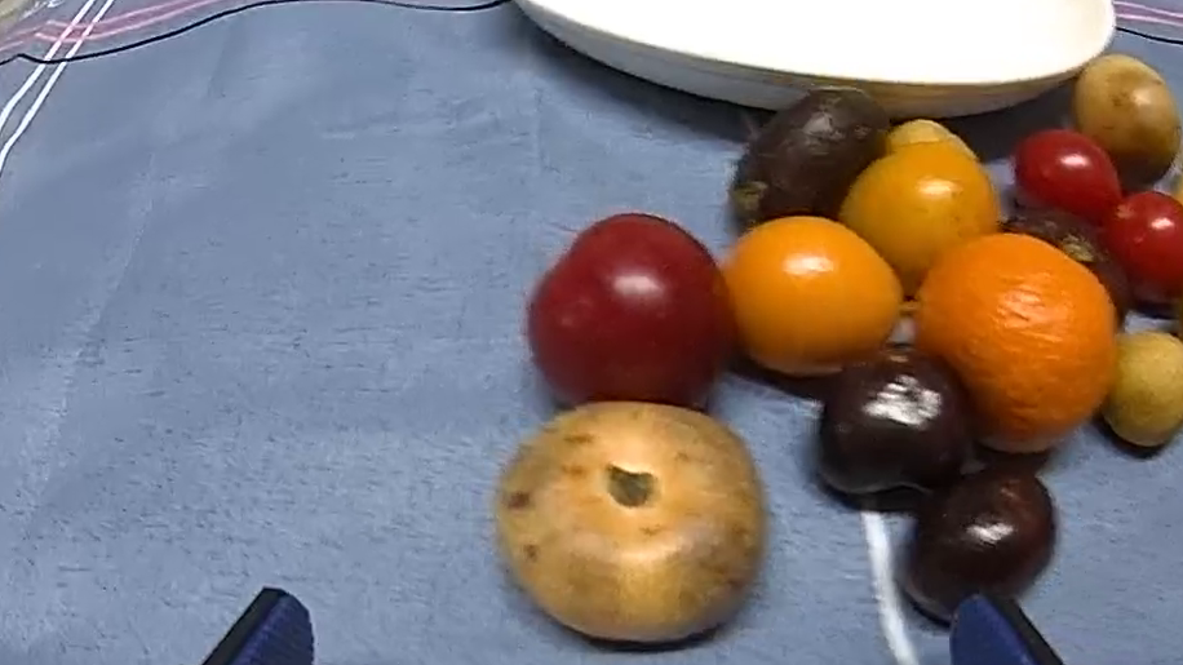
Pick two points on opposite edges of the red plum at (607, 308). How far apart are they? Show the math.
True span ≈ 3.9 cm
Endpoints: (528, 307), (731, 312)
Span in pixels = √((731 − 528)² + (312 − 307)²) = 203 px
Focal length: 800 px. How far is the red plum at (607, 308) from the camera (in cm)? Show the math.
Depth = focal length × true span / span in pixels = 800 × 3.9 / 203 = 15.4 cm
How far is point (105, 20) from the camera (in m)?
0.308
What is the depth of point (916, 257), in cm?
17.0
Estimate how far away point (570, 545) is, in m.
0.122
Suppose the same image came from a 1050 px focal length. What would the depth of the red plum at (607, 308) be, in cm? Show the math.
Depth = focal length × true span / span in pixels = 1050 × 3.9 / 203 = 20.2 cm
